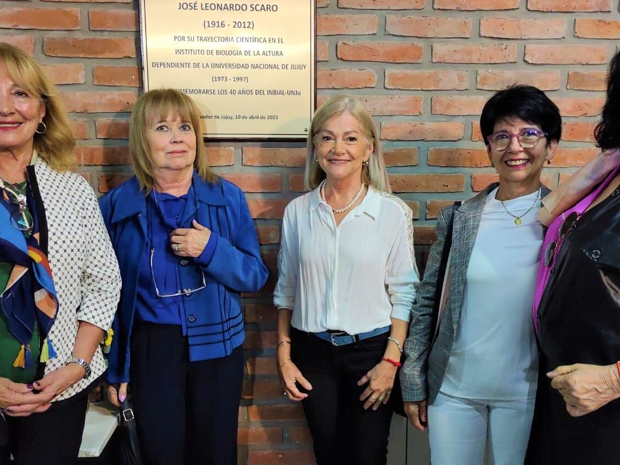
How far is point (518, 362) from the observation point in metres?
1.47

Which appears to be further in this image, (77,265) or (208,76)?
(208,76)

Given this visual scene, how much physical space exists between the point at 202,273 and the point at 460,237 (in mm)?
805

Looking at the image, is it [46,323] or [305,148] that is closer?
[46,323]

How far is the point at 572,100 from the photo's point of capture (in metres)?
1.94

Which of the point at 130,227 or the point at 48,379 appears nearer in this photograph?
the point at 48,379

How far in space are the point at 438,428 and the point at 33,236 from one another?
1.26 meters

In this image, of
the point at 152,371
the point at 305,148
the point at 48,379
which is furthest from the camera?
the point at 305,148

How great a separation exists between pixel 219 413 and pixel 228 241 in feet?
1.87

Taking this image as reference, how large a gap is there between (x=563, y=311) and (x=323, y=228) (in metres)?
0.74

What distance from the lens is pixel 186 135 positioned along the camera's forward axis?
170 cm

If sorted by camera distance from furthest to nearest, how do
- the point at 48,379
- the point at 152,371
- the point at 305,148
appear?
1. the point at 305,148
2. the point at 152,371
3. the point at 48,379

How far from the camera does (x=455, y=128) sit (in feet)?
6.40

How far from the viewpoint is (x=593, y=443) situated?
121cm

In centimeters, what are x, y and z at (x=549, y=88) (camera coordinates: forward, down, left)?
(194, -53, -88)

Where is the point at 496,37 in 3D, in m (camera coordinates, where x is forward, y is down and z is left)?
(1.90, -0.69, -0.67)

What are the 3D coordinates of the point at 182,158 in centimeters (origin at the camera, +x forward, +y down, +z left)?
(169, -23, 40)

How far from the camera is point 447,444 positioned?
1547 mm

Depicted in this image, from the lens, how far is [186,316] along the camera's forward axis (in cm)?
167

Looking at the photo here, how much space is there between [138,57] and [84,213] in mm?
658

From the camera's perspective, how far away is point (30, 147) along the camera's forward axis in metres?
1.51

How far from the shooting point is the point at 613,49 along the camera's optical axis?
1905 mm

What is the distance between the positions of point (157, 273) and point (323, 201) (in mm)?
563
